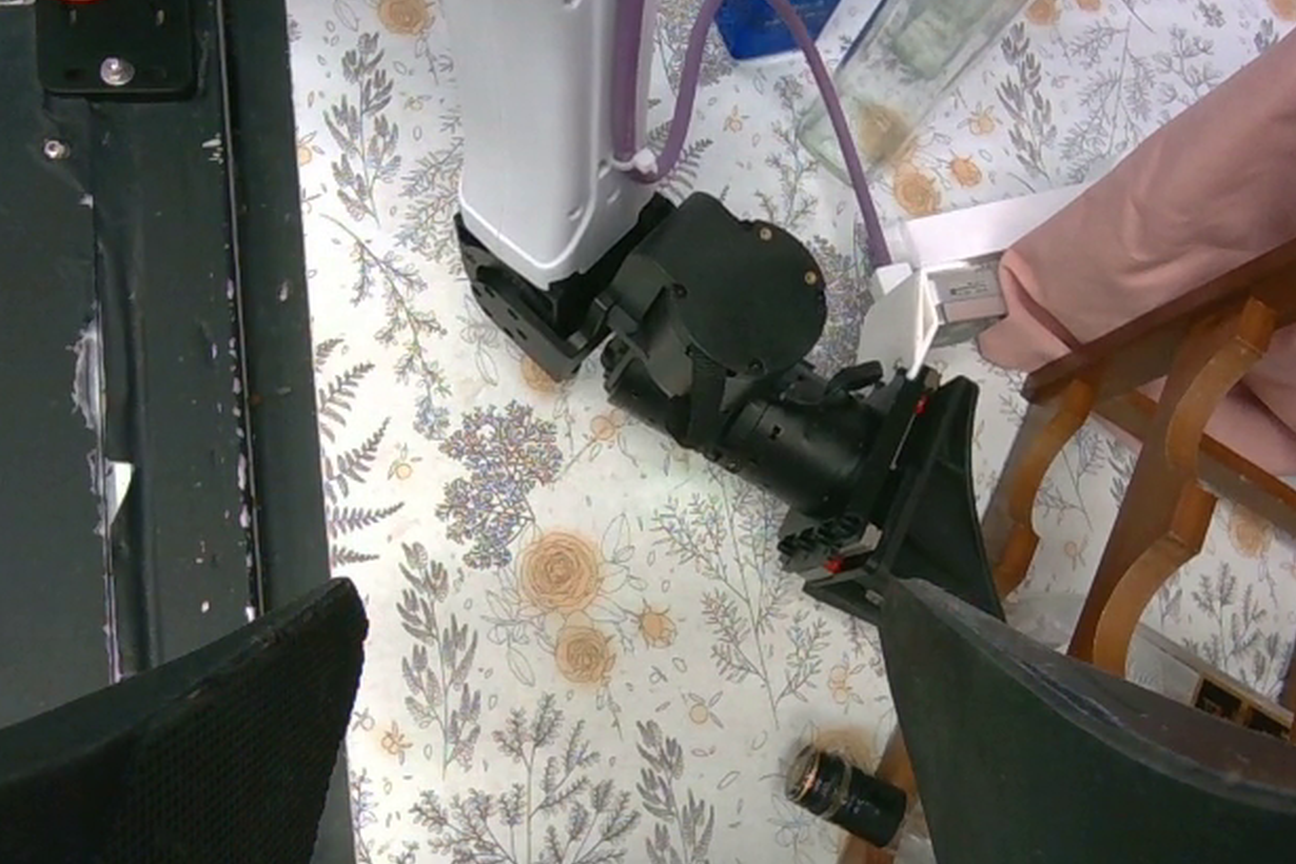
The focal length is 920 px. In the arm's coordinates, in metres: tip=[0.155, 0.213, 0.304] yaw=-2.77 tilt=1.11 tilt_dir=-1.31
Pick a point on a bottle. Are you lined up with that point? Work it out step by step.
Bottle: at (848, 797)
Where the gripper would land if lowered straight down: (507, 662)
Offset right in the image ≈ 0.153 m
Offset up in the image ≈ -0.062 m
Image right, in the arm's axes = (cos(yaw), sin(yaw)) = (cos(-2.77), sin(-2.77)) = (-0.932, -0.363)
Image up, in the arm's axes = (-sin(yaw), cos(yaw)) = (0.363, -0.932)
Move = offset right · image right + offset up · image up = 0.153 · (-0.932, -0.363) + (-0.062) · (0.363, -0.932) = (-0.165, 0.002) m
New position = tip + move = (0.155, 0.213) + (-0.165, 0.002) = (-0.010, 0.215) m
Distance to move = √((-0.165)² + 0.002²) = 0.165 m
Lined up (within 0.02 m)? 0.165 ≥ 0.02, so no
